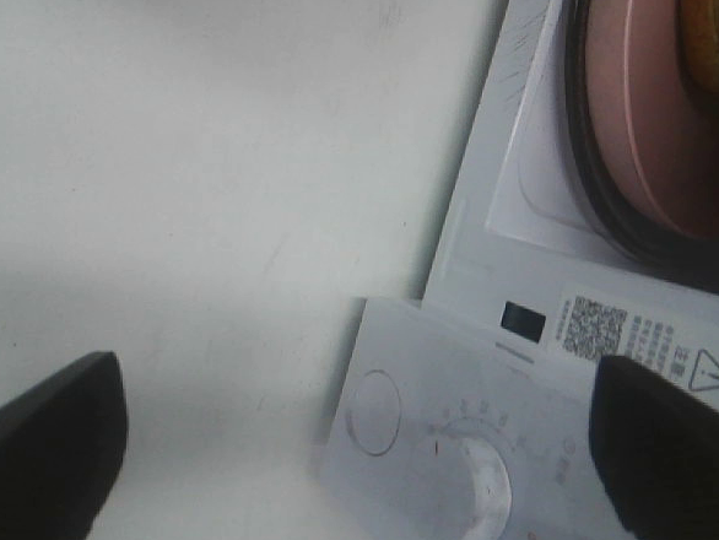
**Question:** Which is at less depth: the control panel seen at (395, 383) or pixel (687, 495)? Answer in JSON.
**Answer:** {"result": "pixel (687, 495)"}

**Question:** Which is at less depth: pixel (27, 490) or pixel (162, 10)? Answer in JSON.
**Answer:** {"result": "pixel (27, 490)"}

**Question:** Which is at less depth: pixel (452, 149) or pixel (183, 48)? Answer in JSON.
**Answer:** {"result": "pixel (183, 48)"}

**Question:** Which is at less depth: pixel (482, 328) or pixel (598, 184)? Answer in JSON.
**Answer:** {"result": "pixel (482, 328)"}

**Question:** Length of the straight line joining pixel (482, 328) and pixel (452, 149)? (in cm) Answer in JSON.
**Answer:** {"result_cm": 11.5}

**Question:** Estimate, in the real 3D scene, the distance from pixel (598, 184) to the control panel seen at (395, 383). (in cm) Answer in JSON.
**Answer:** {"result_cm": 14.0}

